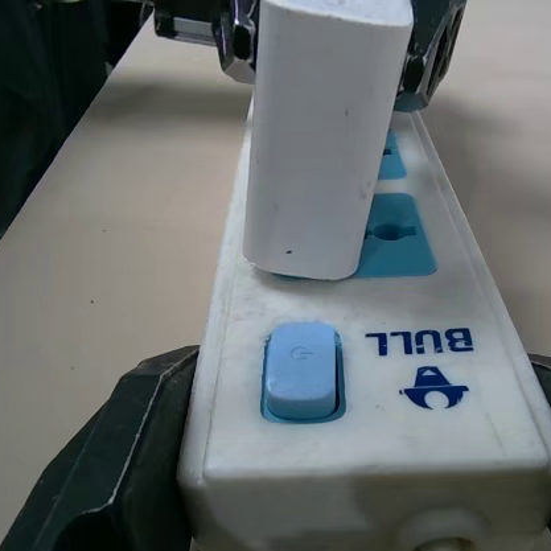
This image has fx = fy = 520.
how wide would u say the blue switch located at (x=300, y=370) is ~0.4 in.
